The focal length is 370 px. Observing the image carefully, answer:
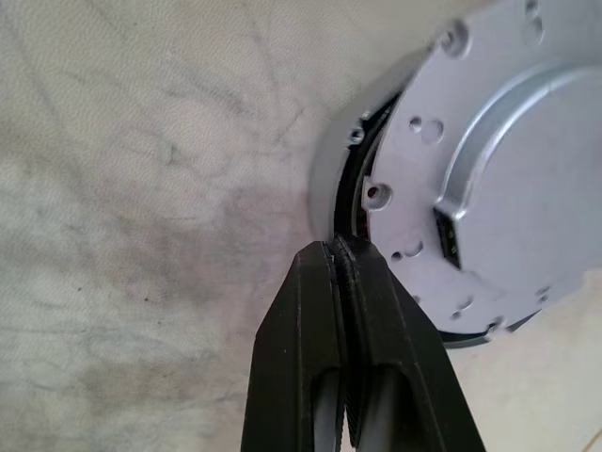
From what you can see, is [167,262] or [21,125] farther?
[167,262]

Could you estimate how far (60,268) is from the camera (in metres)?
0.100

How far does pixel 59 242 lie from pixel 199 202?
3.8 cm

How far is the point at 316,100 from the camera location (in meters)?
0.119

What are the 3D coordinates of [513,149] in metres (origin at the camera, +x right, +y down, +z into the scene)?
(0.052, -0.018, 0.088)

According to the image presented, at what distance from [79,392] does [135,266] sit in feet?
0.135

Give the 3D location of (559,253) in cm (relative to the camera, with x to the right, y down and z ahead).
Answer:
(7.5, 0.8, 10.5)

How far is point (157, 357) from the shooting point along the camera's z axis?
116 millimetres

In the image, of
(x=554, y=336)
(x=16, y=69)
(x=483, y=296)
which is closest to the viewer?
(x=16, y=69)

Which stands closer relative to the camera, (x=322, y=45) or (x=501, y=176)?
(x=501, y=176)

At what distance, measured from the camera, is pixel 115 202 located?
0.101m

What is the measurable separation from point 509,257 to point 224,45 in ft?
0.324

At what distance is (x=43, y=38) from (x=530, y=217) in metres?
0.131

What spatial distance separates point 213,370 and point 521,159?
0.365ft

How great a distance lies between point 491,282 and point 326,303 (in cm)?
6.1

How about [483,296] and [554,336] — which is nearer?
[483,296]

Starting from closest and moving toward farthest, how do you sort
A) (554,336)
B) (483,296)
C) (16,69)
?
(16,69), (483,296), (554,336)

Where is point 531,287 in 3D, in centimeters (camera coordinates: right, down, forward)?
(7.0, 1.9, 11.0)

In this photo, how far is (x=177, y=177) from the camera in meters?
0.107

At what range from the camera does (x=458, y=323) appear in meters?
0.114

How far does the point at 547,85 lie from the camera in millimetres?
85

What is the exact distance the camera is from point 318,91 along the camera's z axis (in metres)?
0.119

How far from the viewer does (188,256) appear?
0.113 meters
